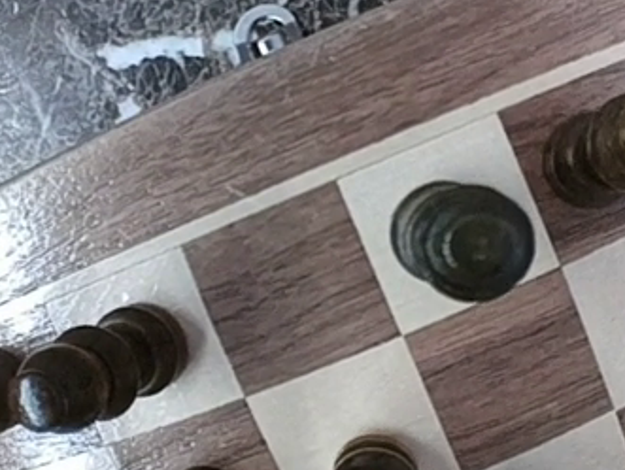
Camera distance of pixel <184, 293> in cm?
11.6
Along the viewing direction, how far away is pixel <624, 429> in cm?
10.8
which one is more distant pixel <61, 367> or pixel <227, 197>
pixel <227, 197>
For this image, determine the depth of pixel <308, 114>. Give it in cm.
11.3
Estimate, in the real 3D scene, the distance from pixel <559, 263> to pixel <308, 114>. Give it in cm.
5.2
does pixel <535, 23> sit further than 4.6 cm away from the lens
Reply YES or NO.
YES
